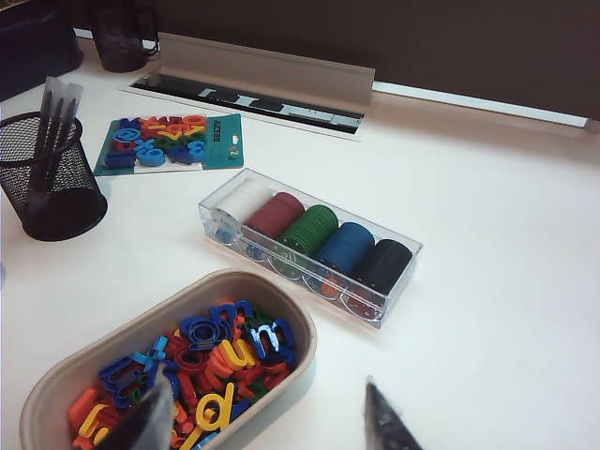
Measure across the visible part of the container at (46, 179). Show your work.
True size ≈ 12.9 cm
Opposite edges: (27, 114), (68, 238)
Size in pixels = √((68 − 27)² + (238 − 114)²) = 131 px
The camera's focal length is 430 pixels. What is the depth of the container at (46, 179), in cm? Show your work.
Depth = focal length × true size / size in pixels = 430 × 12.9 / 131 = 42.3 cm
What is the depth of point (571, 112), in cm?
60.5
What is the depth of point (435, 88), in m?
0.65
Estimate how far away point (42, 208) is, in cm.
40.6
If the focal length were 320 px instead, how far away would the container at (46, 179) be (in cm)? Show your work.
Depth = focal length × true size / size in pixels = 320 × 12.9 / 131 = 31.5 cm
